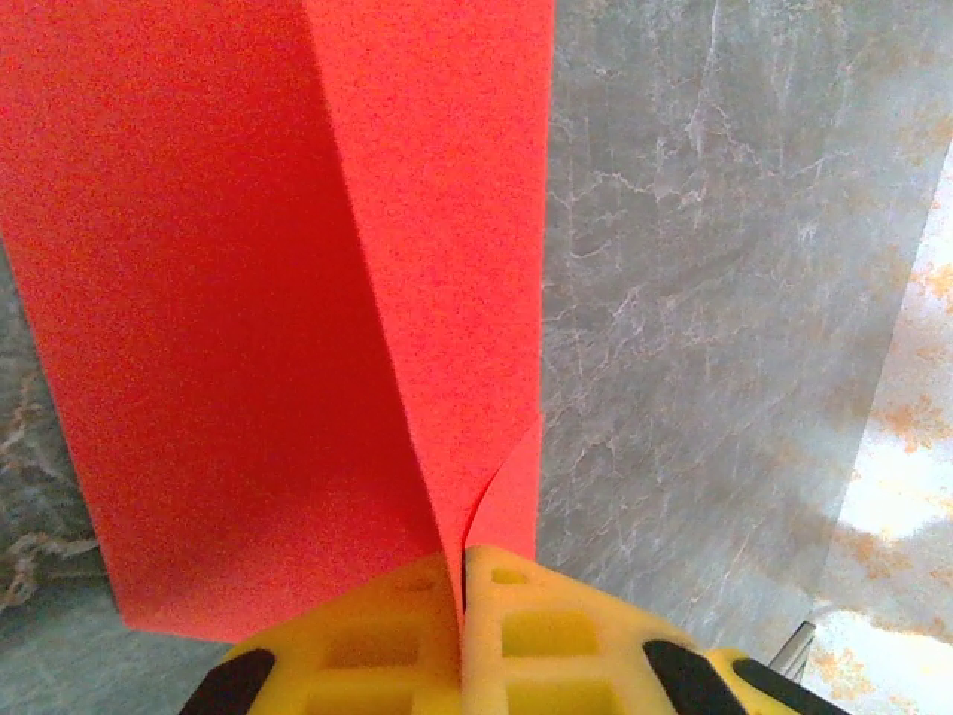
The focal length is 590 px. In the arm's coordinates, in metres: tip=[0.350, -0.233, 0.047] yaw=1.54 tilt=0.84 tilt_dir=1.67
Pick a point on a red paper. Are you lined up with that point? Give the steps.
Red paper: pixel (273, 204)
Going straight down, the gripper lands at: (387, 521)
Error right in the image ≈ -0.014 m
Error up in the image ≈ 0.058 m
Image right, in the arm's axes = (cos(yaw), sin(yaw)) = (cos(1.54), sin(1.54)) = (0.031, 1.000)
Image up, in the arm's axes = (-sin(yaw), cos(yaw)) = (-1.000, 0.031)
Move = error right × image right + error up × image up = -0.014 × (0.031, 1.000) + 0.058 × (-1.000, 0.031) = (-0.058, -0.012) m
New position = tip + move = (0.350, -0.233) + (-0.058, -0.012) = (0.292, -0.245) m
Distance to move = √((-0.058)² + (-0.012)²) = 0.059 m
Lined up (within 0.02 m)? 0.059 ≥ 0.02, so no
